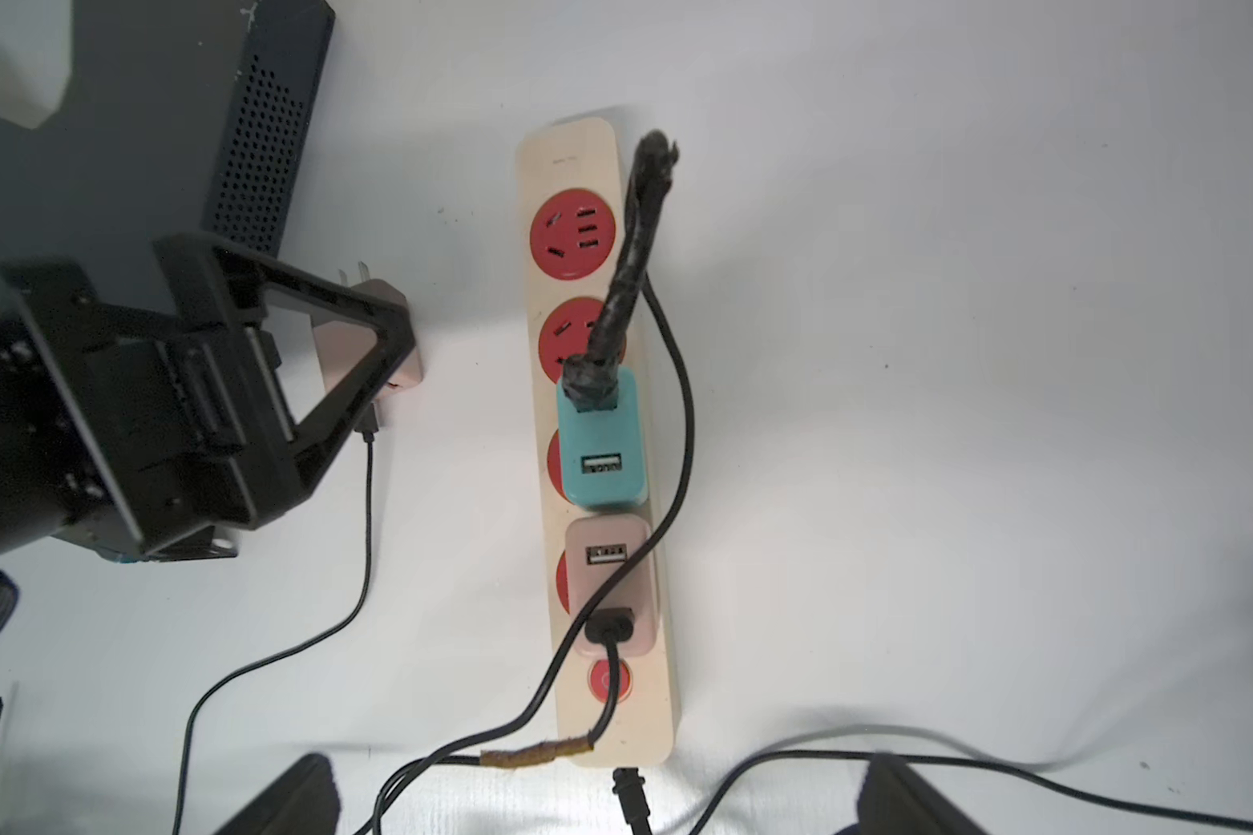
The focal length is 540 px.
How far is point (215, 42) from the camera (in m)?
0.259
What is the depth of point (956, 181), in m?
0.227
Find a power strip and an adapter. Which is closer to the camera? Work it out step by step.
Power strip: at (567, 158), depth ~ 23.3 cm
Adapter: at (600, 435), depth ~ 16.8 cm
Compare the depths: 16.8 < 23.3
Answer: adapter
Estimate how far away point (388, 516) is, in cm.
26.7
